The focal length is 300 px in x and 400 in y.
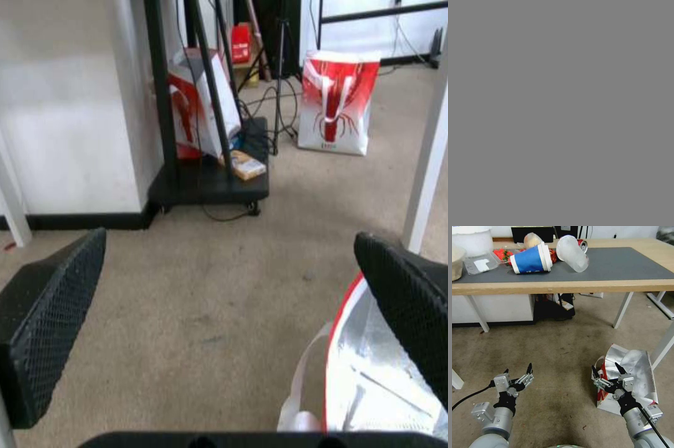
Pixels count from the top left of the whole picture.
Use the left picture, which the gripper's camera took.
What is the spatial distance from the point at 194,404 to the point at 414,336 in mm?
523

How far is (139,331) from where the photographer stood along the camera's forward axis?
685mm

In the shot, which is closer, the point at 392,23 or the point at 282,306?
the point at 282,306

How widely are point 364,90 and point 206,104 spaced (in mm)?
652

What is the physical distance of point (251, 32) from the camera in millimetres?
2514

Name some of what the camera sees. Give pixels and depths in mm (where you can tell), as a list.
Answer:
- separate white bag (339,103): 1246 mm
- white strap handle (302,373)

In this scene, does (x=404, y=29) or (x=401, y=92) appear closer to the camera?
(x=401, y=92)

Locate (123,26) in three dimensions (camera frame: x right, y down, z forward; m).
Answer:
(-0.289, -0.428, 0.849)

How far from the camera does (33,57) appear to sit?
820mm

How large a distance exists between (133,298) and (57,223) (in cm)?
46.4

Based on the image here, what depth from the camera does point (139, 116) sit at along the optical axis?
3.150 ft

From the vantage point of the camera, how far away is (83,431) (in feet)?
1.70

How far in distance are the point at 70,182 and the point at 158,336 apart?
549 mm

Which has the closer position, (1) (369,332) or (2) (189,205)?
(1) (369,332)

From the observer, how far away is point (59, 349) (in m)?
0.08

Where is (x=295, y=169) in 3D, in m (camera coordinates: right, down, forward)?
(0.288, -0.167, 1.260)

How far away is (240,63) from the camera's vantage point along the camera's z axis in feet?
7.70

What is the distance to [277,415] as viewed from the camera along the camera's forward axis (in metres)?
0.53
